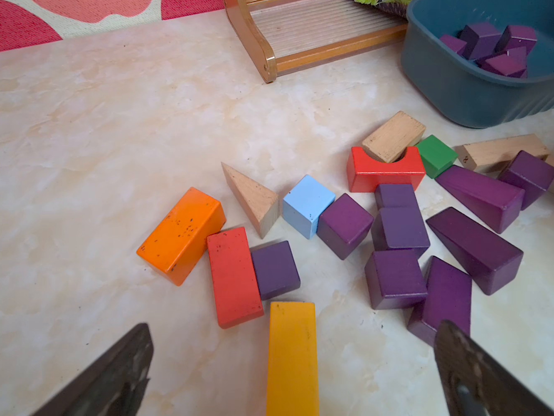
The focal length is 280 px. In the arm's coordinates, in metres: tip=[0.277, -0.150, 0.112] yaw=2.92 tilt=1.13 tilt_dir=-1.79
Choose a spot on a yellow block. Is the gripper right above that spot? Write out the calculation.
Yellow block: at (293, 381)
Where the gripper would land: (290, 364)
Offset right in the image: about 0.002 m
Offset up in the image: about -0.008 m
Image right, in the arm's axes = (cos(yaw), sin(yaw)) = (cos(2.92), sin(2.92)) = (-0.976, 0.220)
Image up, in the arm's axes = (-sin(yaw), cos(yaw)) = (-0.220, -0.976)
Move = offset right * image right + offset up * image up = 0.002 * (-0.976, 0.220) + (-0.008) * (-0.220, -0.976) = (0.000, 0.008) m
New position = tip + move = (0.277, -0.150) + (0.000, 0.008) = (0.277, -0.142) m
Length of the move = sqrt(0.000^2 + 0.008^2) = 0.008 m
Lined up (within 0.02 m)? 0.008 < 0.02, so yes
